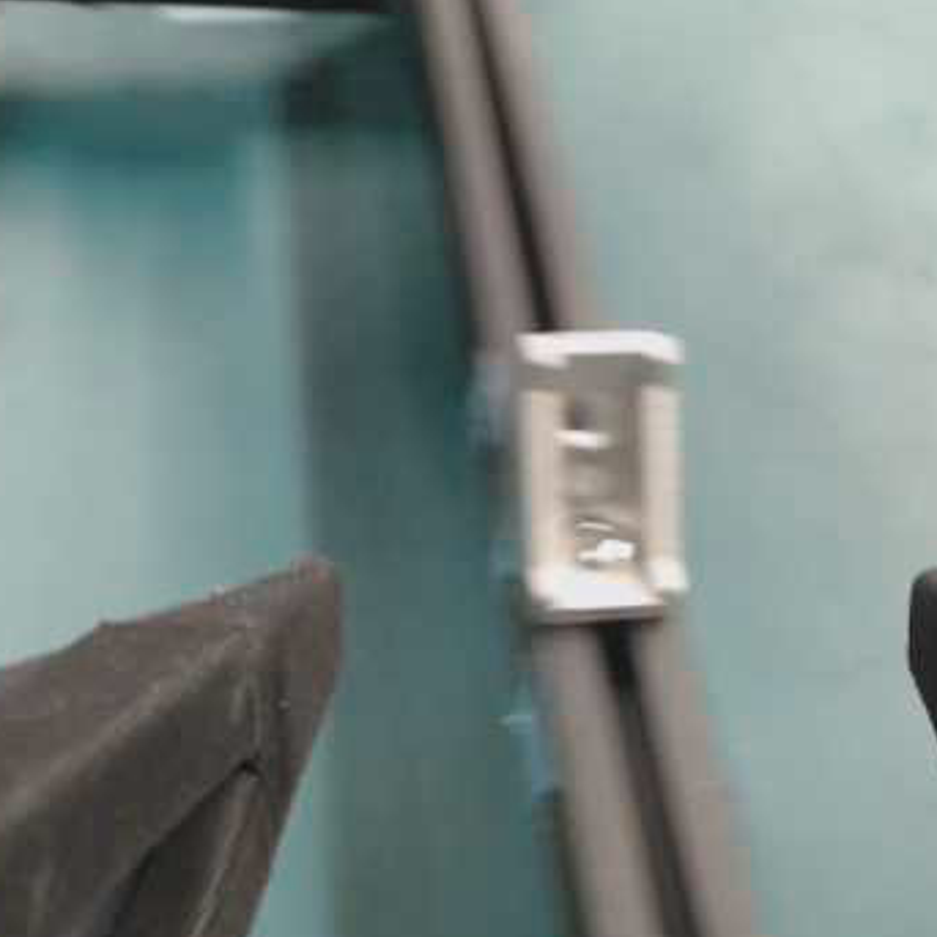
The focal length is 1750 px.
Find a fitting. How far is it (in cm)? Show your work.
Position in the image: (598, 469)
Edges: (598, 330), (605, 617)
Size in the image = √((605 − 598)² + (617 − 330)²) = 287 px
True size ≈ 3.8 cm
Depth = focal length × true size / size in the image = 1750 × 3.8 / 287 = 23.2 cm
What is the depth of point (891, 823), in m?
0.258
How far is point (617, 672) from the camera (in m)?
0.230
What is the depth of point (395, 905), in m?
0.238
